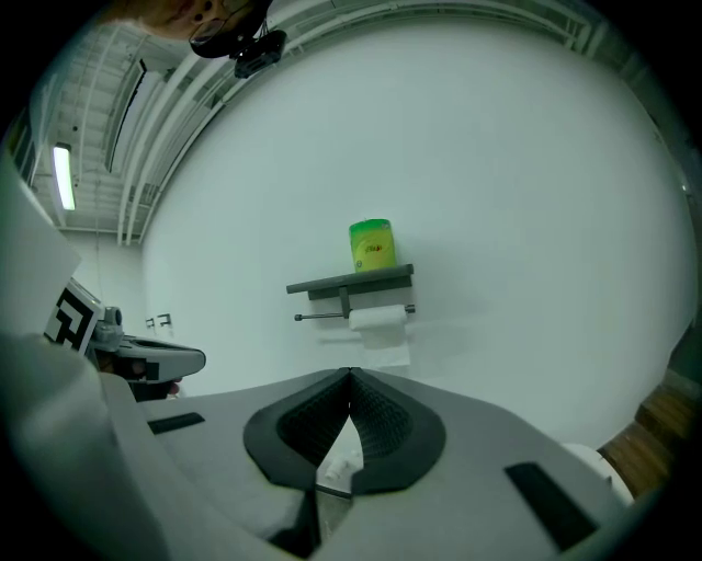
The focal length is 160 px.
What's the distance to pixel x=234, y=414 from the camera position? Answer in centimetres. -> Looks like 4.9 cm.
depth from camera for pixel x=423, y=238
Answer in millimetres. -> The depth is 365 mm.
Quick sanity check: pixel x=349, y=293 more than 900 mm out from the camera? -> No
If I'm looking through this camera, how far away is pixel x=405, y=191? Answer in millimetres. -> The depth is 373 mm.
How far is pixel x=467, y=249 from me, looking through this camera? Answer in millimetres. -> That's 331 mm.
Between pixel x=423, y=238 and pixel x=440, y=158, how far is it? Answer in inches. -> About 8.8 in apart.
